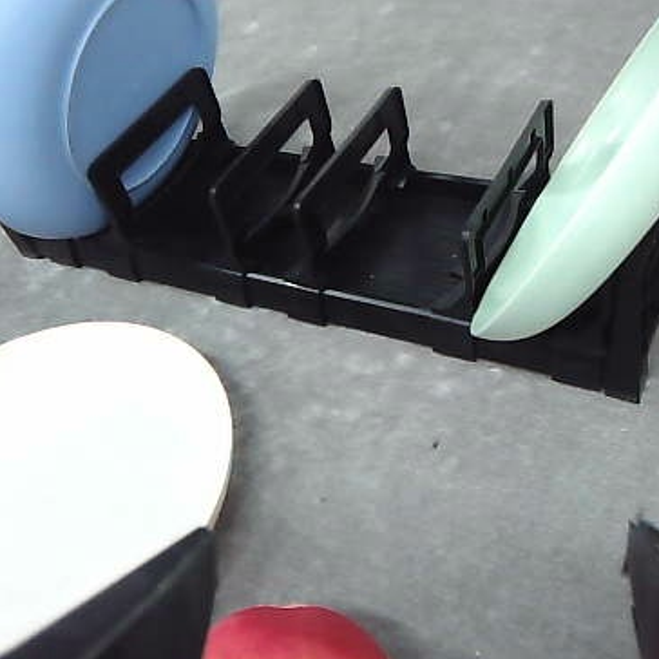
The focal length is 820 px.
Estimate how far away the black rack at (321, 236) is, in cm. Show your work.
Actual size ≈ 12.4 cm
Edge pixels: (331, 323), (386, 90)
Apparent size = √((386 - 331)² + (323 - 90)²) = 239 px
Depth = focal length × actual size / apparent size = 820 × 12.4 / 239 = 42.5 cm
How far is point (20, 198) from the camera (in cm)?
42.1
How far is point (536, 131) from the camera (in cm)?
39.8
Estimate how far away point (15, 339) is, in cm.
43.3
